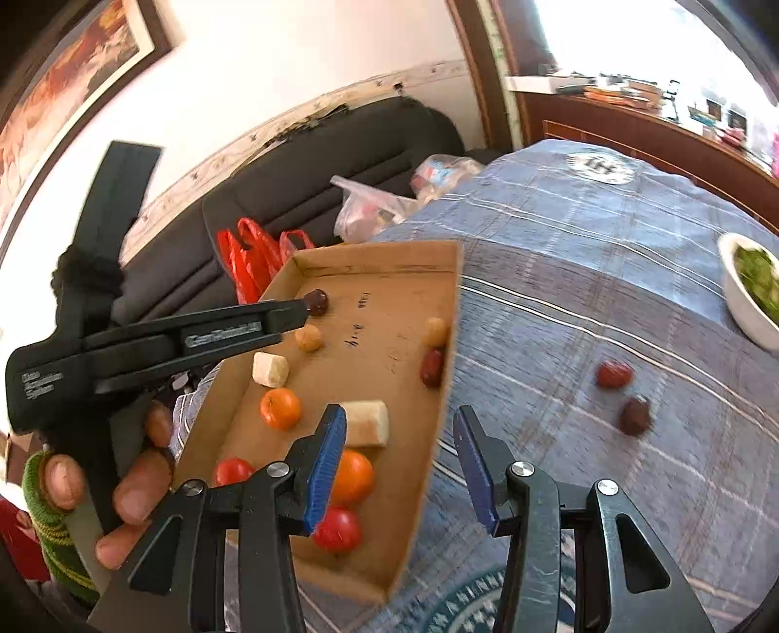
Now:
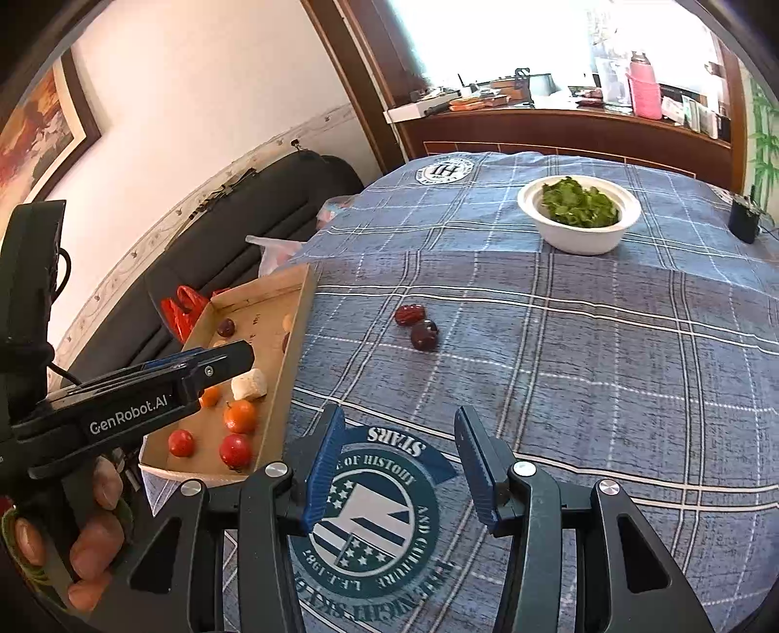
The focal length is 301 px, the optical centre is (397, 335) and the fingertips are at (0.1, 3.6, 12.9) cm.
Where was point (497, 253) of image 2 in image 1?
[694, 314]
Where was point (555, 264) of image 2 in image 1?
[739, 349]
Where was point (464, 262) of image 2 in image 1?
[664, 314]
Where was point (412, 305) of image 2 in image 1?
[615, 358]
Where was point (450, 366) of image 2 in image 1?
[652, 464]
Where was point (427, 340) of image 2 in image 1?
[642, 426]
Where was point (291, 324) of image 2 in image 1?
[448, 336]
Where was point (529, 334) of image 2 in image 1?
[721, 438]
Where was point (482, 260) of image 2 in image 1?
[682, 319]
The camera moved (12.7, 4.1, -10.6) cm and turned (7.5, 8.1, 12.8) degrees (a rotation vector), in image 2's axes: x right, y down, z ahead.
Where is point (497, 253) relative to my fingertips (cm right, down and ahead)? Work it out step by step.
In image 1: (694, 314)
Lens distortion: too large to triangulate
Depth by eye ~ 30.8 cm
Right of the camera ~ 11.0 cm
Down from the camera ~ -9.0 cm
Offset = (right, down, depth) - fingertips = (11.0, -9.0, 30.8) - (0.1, 3.6, 12.9) = (10.9, -12.6, 17.9) cm
Is that point where the fingertips would close? no
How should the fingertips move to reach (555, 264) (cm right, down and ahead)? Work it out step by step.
In image 1: (739, 349)
Lens distortion: too large to triangulate
Depth by eye ~ 27.6 cm
Right of the camera ~ 16.5 cm
Down from the camera ~ -7.4 cm
Offset = (right, down, depth) - fingertips = (16.5, -7.4, 27.6) - (0.1, 3.6, 12.9) = (16.4, -11.0, 14.7) cm
Is that point where the fingertips would close? no
